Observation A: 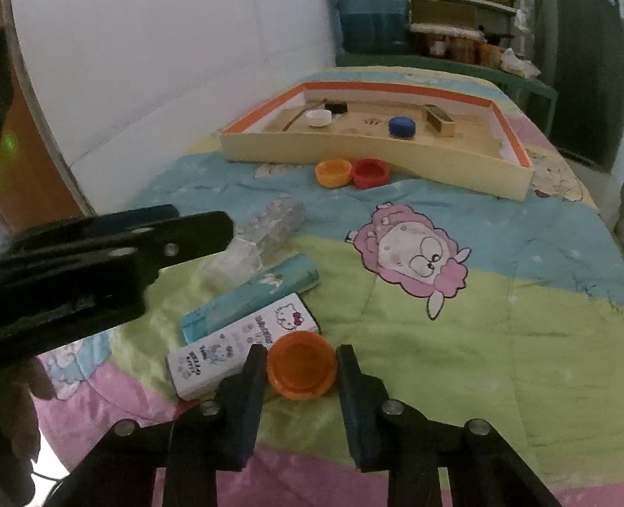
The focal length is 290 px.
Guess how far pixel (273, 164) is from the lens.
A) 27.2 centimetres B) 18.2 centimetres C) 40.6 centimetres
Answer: A)
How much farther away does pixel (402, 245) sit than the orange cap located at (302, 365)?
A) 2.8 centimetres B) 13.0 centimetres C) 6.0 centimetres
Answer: C)
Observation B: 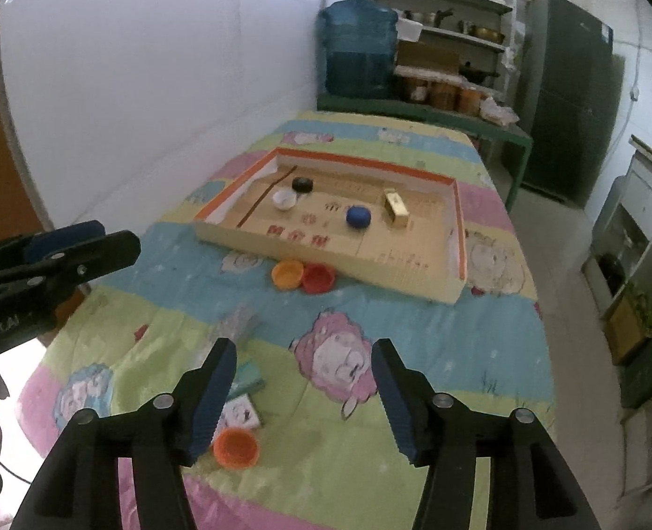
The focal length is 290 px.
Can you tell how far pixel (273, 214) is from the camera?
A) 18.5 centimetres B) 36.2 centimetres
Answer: B)
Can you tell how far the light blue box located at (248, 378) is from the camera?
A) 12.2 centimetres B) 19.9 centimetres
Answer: B)
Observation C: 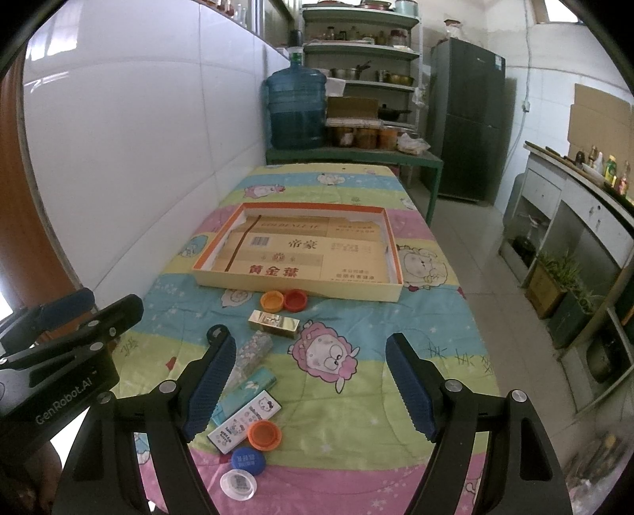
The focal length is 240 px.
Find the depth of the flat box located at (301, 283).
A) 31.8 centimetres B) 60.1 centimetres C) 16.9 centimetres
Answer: A)
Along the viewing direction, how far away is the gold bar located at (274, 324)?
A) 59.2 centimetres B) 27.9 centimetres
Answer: B)
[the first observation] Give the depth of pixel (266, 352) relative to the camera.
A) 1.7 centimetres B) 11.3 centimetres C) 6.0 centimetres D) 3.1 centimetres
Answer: B)
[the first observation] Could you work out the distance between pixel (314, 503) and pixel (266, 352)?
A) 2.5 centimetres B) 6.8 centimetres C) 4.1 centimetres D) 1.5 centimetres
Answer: B)
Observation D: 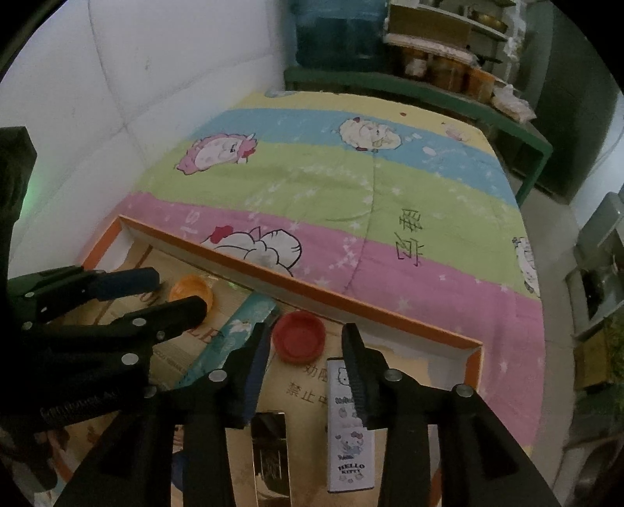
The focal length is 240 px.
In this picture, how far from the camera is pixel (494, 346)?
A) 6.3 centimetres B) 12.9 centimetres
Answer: B)
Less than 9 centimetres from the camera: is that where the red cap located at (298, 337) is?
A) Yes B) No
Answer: B)
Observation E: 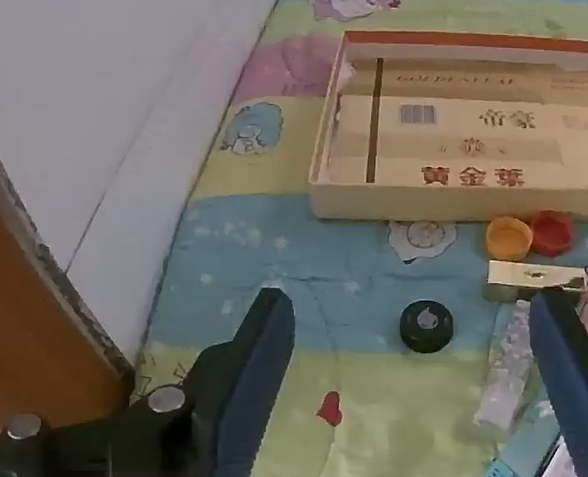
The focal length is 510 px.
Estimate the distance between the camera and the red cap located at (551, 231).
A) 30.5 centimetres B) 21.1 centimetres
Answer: A)
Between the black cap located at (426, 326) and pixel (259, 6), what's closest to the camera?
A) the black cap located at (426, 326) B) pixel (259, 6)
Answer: A)
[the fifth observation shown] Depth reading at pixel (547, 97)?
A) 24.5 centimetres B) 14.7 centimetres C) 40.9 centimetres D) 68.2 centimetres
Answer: C)
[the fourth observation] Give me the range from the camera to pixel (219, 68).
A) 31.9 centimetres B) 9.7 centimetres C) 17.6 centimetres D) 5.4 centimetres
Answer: A)
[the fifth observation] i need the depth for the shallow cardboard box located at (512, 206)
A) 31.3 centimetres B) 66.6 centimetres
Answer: A)
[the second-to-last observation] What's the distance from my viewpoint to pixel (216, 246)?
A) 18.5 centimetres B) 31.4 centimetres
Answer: A)
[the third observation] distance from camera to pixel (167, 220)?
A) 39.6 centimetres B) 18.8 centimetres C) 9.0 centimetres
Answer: A)
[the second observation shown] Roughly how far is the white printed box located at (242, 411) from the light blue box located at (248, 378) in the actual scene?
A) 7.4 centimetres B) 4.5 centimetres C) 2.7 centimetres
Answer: C)
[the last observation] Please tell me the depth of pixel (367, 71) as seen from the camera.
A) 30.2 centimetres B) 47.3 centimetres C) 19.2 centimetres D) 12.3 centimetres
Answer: B)
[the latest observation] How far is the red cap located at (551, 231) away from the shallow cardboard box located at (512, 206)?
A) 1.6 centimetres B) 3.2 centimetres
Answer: B)
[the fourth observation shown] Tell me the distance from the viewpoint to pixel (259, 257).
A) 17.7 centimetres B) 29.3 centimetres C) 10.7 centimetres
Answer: A)
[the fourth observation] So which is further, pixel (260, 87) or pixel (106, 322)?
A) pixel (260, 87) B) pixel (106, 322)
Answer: A)
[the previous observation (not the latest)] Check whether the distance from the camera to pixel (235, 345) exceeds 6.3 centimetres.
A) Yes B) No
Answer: A)
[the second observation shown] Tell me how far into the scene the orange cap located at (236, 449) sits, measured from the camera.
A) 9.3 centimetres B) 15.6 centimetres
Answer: B)
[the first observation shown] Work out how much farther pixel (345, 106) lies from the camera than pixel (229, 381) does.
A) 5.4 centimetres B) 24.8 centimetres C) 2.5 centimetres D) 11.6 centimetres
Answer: B)
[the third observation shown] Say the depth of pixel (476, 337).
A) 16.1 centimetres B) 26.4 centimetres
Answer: B)
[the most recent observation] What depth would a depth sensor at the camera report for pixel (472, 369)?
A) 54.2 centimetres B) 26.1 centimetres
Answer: B)
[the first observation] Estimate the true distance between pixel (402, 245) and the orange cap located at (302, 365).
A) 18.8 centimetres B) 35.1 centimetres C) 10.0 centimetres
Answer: C)
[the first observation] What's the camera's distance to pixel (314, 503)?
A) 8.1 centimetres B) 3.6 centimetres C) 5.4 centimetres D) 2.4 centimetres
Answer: A)
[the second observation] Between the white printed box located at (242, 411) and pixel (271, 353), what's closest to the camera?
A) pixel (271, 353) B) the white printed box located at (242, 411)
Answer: B)
